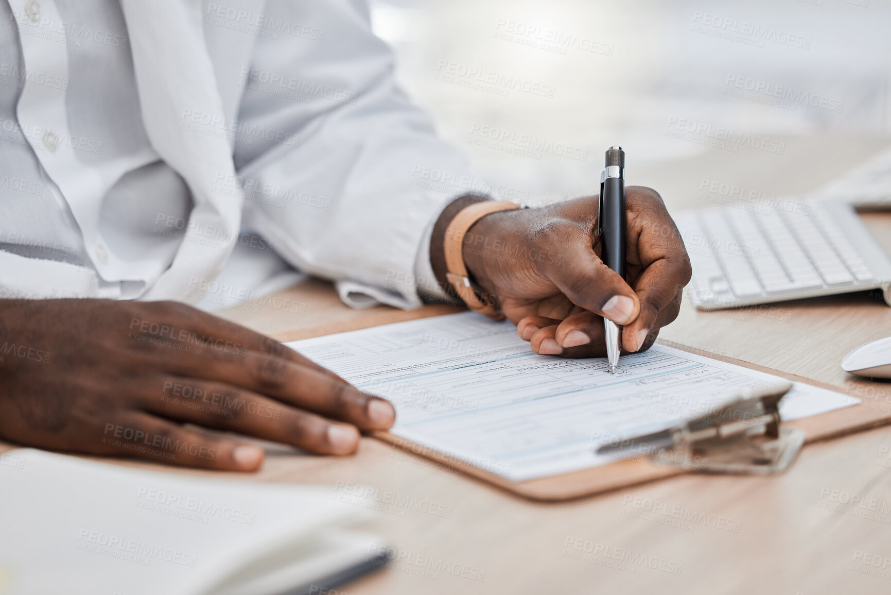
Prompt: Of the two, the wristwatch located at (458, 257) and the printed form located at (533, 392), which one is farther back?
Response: the wristwatch

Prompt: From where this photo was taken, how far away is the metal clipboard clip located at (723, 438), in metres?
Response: approximately 0.421 m

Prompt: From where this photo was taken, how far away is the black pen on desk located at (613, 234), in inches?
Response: approximately 20.9 in

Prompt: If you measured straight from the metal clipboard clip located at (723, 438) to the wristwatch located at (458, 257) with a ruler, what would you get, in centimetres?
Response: approximately 25.0 cm

